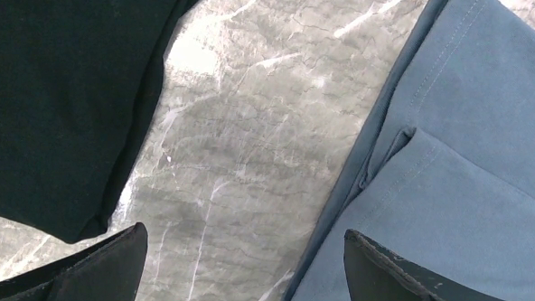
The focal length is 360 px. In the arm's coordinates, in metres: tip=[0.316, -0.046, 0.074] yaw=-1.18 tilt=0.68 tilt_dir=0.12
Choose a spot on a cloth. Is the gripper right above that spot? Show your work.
Cloth: at (443, 182)
Spot straight below the gripper: (226, 200)
Error right in the picture: about 0.134 m
Error up in the picture: about 0.010 m
Picture right, in the arm's axes = (cos(yaw), sin(yaw)) = (cos(-1.18), sin(-1.18)) = (0.381, -0.925)
Picture up, in the arm's axes = (-sin(yaw), cos(yaw)) = (0.925, 0.381)
Move = error right * picture right + error up * picture up = 0.134 * (0.381, -0.925) + 0.010 * (0.925, 0.381) = (0.060, -0.120) m
New position = tip + move = (0.316, -0.046) + (0.060, -0.120) = (0.376, -0.166) m
Length of the move = sqrt(0.060^2 + (-0.120)^2) = 0.134 m
Lined up (within 0.02 m)? 0.134 >= 0.02, so no
